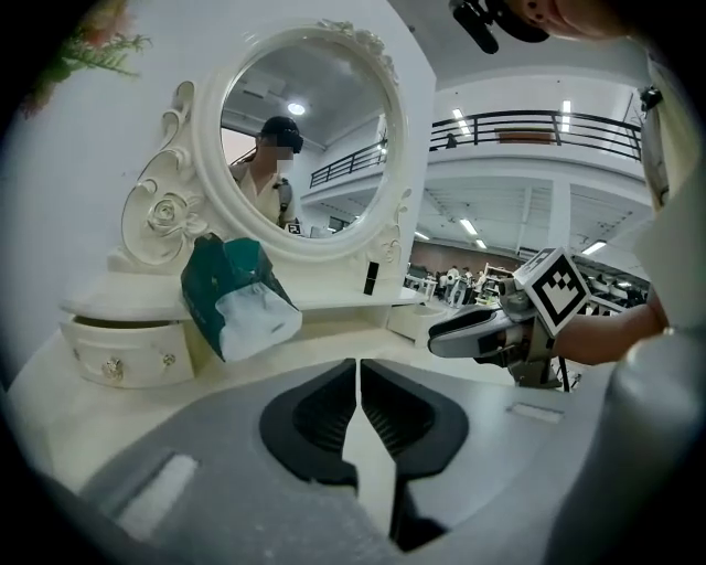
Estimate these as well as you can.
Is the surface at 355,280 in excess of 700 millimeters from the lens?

no

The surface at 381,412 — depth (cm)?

approximately 7.7 centimeters

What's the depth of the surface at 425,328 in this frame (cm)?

approximately 35.3 centimeters

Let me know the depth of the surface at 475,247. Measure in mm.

approximately 4237 millimeters

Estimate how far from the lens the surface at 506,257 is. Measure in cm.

approximately 382.3 centimeters

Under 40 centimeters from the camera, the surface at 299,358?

yes

